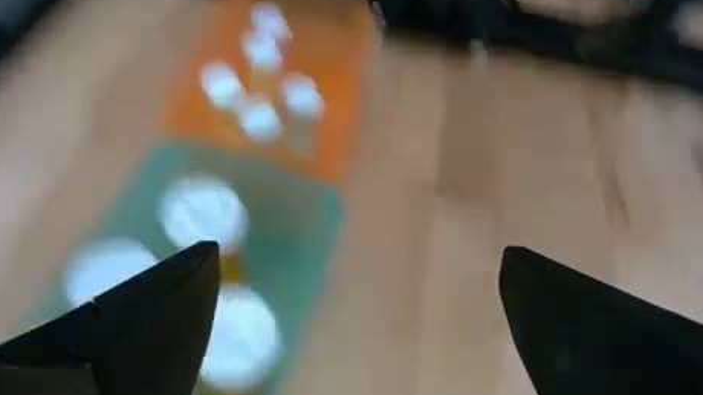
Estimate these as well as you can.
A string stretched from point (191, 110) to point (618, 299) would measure 300 millimetres.
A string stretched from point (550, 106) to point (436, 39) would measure 131 millimetres.
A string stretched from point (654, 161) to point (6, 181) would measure 534 millimetres.
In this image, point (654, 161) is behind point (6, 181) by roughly 117 millimetres.
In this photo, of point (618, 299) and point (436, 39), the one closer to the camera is point (618, 299).
